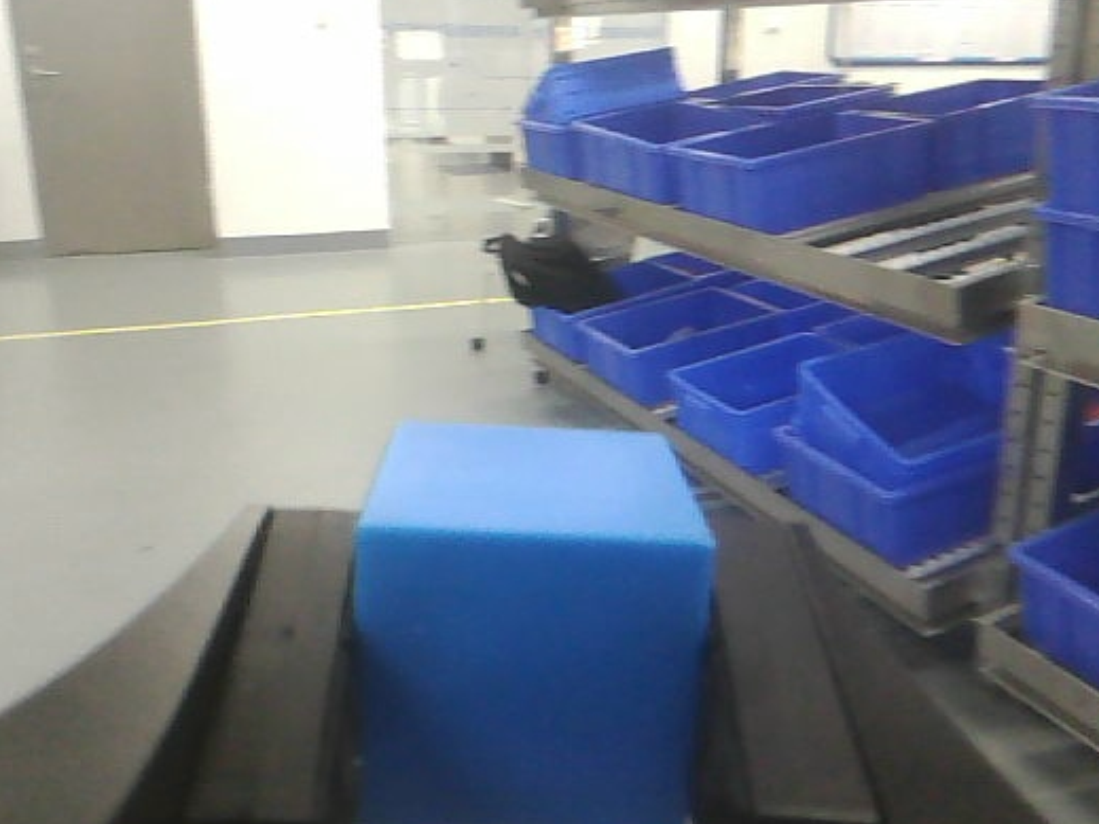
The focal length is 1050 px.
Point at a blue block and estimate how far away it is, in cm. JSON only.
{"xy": [536, 560], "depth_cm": 9.3}
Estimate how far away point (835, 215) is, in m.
2.129
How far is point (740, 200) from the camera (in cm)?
217.9
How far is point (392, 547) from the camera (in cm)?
9.4
